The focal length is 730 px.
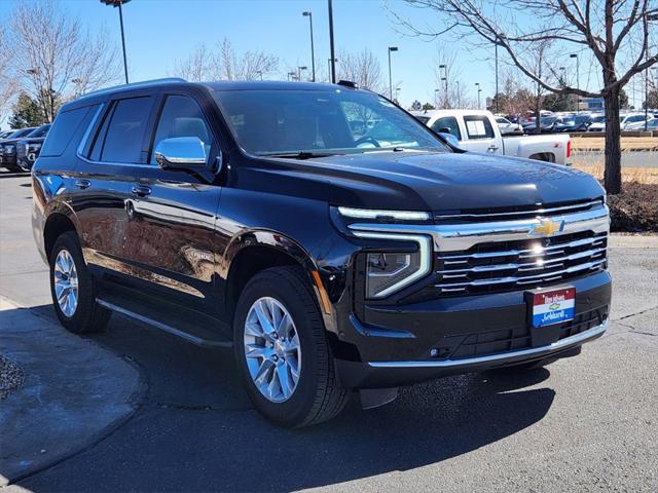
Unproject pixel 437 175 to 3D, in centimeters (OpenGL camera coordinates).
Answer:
(57, 37, -379)

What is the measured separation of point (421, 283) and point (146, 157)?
2.57m

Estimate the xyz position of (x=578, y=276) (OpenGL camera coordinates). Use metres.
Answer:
(1.36, -0.17, -3.97)

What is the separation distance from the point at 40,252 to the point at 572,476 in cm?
528

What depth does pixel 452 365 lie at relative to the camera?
3.53 m

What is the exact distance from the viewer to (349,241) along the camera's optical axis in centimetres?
352

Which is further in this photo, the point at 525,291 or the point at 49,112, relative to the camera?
the point at 49,112

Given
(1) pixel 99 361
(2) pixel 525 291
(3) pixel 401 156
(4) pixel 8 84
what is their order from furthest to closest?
(4) pixel 8 84
(1) pixel 99 361
(3) pixel 401 156
(2) pixel 525 291

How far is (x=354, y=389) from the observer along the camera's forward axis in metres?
3.63

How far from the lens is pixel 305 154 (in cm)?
451

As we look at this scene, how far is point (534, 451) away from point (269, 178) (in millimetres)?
2016

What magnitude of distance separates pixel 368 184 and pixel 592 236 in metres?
1.35

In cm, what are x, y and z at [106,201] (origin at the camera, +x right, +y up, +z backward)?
(-168, 34, -550)

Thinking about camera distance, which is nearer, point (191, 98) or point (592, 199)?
point (592, 199)

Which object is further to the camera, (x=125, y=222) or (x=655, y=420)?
(x=125, y=222)

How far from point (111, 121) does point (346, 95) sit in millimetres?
1901

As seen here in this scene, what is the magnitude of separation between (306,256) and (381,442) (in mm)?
1091

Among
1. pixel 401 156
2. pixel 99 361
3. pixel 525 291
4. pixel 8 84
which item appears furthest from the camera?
pixel 8 84

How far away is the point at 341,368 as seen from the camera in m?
3.60

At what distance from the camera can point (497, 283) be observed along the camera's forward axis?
3.60 meters

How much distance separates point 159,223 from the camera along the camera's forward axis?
4840mm

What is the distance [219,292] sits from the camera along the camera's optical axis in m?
4.39

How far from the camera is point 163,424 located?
4.21 metres
